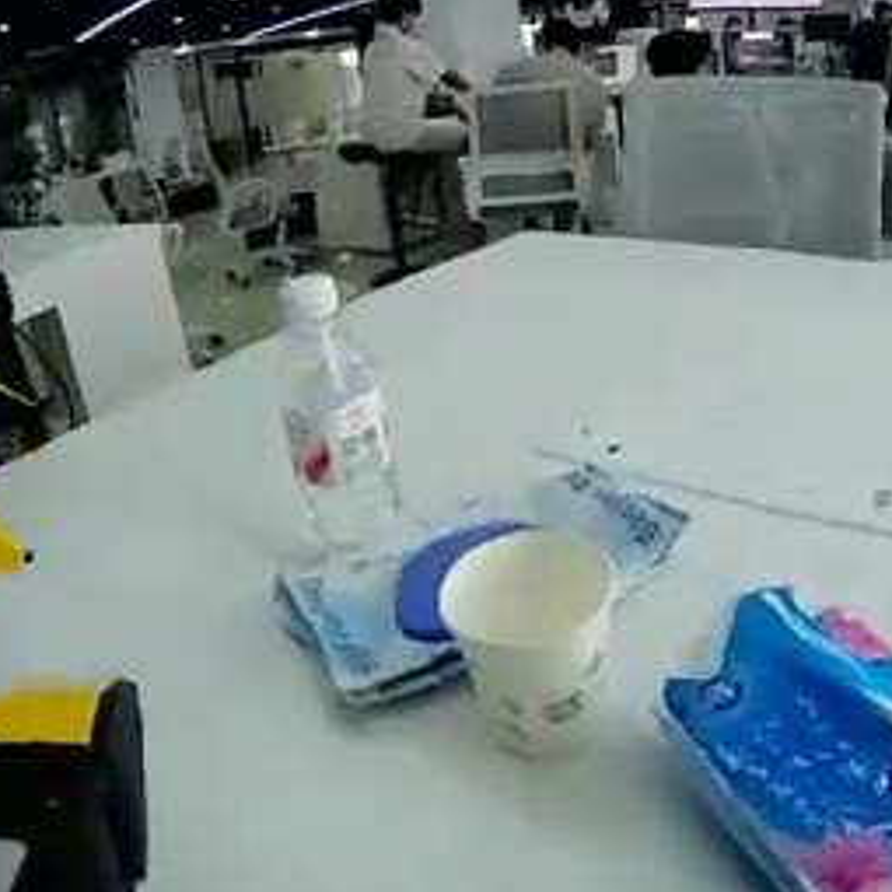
> With equal real widths, which would appear wider in the image: the bottle at pixel [330, 386] or the blue packet at pixel [802, 753]?
The blue packet
> If the paper cup were pushed straight toward the blue packet at pixel [802, 753], which way would it move from the camera's view, left or right?
Right
> Suppose a person claims the bottle at pixel [330, 386] is closer to the lens than the blue packet at pixel [802, 753]. Is that person right or wrong?
Wrong
> If the robot pushed the blue packet at pixel [802, 753] sideways toward the paper cup, would it push to the right or left, as seen by the camera?
Left
